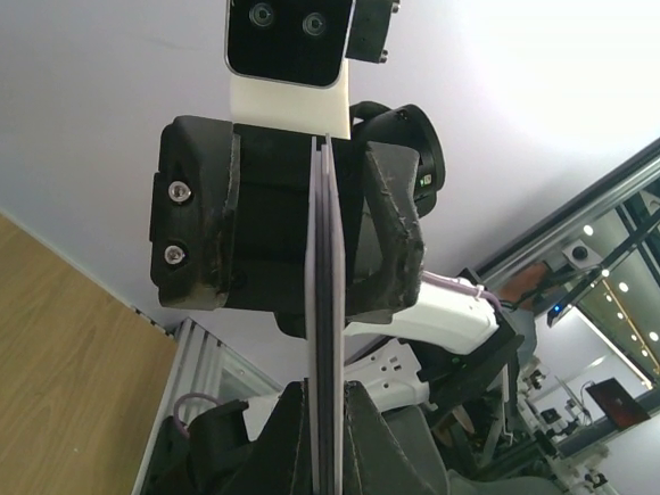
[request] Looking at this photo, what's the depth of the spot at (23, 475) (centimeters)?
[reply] Roughly 40.9 cm.
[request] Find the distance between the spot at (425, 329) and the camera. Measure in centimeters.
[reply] Approximately 39.8 cm.
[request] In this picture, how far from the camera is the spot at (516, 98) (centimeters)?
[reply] About 64.0 cm.
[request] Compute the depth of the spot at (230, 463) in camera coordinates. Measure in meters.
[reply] 0.440 m from the camera.
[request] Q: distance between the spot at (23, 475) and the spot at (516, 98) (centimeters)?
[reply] Around 73.7 cm, point to point.
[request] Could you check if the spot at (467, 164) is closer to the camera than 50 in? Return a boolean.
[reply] True
